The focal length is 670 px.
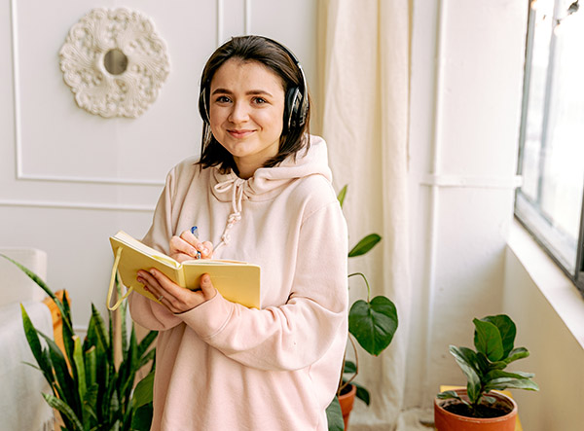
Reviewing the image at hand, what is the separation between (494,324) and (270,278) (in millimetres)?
1011

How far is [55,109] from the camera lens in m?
3.18

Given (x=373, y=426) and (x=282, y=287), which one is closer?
(x=282, y=287)

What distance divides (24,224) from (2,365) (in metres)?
1.27

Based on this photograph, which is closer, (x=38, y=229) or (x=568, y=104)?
(x=568, y=104)

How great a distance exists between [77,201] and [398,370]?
1700 mm

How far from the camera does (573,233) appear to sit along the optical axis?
2.33m

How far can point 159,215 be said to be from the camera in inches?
57.9

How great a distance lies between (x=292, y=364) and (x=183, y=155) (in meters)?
2.00

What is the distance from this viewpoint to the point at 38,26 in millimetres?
3117

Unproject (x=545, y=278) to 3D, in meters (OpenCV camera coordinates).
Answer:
(0.85, 0.21, 2.26)

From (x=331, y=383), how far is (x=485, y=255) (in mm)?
1629

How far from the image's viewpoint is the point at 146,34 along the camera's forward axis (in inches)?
120

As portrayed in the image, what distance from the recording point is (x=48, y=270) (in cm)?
330

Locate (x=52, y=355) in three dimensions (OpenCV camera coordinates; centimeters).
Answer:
(-79, 46, 222)

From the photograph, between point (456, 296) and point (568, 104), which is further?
point (456, 296)

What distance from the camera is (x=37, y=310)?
7.78 feet

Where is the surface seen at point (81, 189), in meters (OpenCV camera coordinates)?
(-1.01, -0.13, 3.22)

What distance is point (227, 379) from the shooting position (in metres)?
1.34

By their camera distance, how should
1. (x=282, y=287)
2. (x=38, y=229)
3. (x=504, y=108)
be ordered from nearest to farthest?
1. (x=282, y=287)
2. (x=504, y=108)
3. (x=38, y=229)

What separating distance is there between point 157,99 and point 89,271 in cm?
91

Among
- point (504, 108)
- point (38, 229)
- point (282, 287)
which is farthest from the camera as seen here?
point (38, 229)

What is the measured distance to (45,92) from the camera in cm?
318
